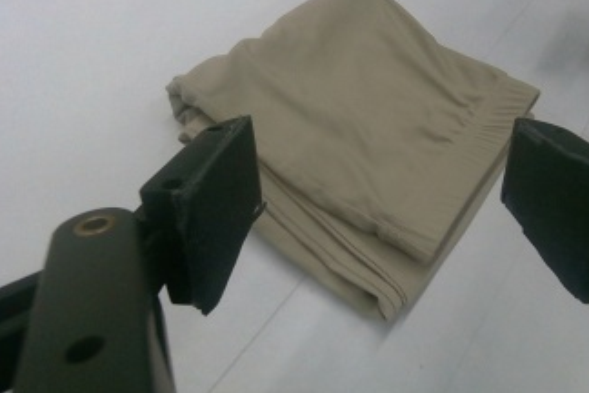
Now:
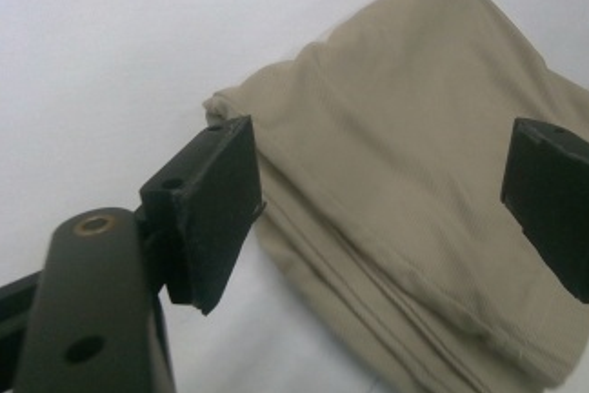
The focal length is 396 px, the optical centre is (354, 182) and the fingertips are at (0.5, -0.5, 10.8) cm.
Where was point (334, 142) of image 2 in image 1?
[263, 106]
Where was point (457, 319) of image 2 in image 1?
[355, 220]
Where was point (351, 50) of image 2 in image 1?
[276, 42]
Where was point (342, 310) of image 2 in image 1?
[271, 222]
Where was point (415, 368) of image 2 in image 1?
[327, 259]
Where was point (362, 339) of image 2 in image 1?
[287, 241]
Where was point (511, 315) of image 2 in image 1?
[391, 209]
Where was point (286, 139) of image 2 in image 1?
[224, 104]
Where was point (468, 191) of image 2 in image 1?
[367, 134]
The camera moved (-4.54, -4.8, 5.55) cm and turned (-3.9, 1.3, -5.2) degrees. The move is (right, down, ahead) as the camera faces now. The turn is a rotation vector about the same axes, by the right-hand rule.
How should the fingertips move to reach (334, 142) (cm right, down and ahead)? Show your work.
In image 1: (263, 106)
Lens distortion: small
Without the rotation = (263, 106) rotated by (3.9, -1.3, 5.2) degrees = (261, 69)
Parallax in x = 261 - 334 = -73 px
Pixels from centre = 261 - 354 = -93 px
Depth = (focal length × move right - pixels from centre × move ahead) / parallax = (396 × (-4.54) - (-93) × 5.55) / (-73) = (-1797.84 - (-516.15)) / (-73) = -1281.69 / (-73) = 17.6 cm
Right of the camera = (x - centre x) × depth / focal length = (334 - 354) × 17.6 / 396 = -0.9 cm
Down from the camera = (y - centre y) × depth / focal length = (142 - 182) × 17.6 / 396 = -1.8 cm
Offset = (right, down, depth) - fingertips = (-0.9, -1.8, 17.6) - (0.5, -0.5, 10.8) = (-1.4, -1.3, 6.8) cm
If I closed now, would that point be between the fingertips? no
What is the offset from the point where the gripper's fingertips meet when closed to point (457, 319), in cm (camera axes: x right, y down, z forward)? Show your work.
In image 1: (355, 220)
Lens distortion: small
Without the rotation = (355, 220) rotated by (3.9, -1.3, 5.2) degrees = (344, 193)
Parallax in y = 193 - 319 = -126 px
Pixels from centre = 193 - 182 = 11 px
Depth = (focal length × move down - pixels from centre × move ahead) / parallax = (396 × (-4.8) - 11 × 5.55) / (-126) = (-1900.8 - 61.05) / (-126) = -1961.85 / (-126) = 15.6 cm
Right of the camera = (x - centre x) × depth / focal length = (457 - 354) × 15.6 / 396 = 4.1 cm
Down from the camera = (y - centre y) × depth / focal length = (319 - 182) × 15.6 / 396 = 5.4 cm
Offset = (right, down, depth) - fingertips = (4.1, 5.4, 15.6) - (0.5, -0.5, 10.8) = (3.6, 5.9, 4.8) cm
If I closed now, would that point be between the fingertips? no
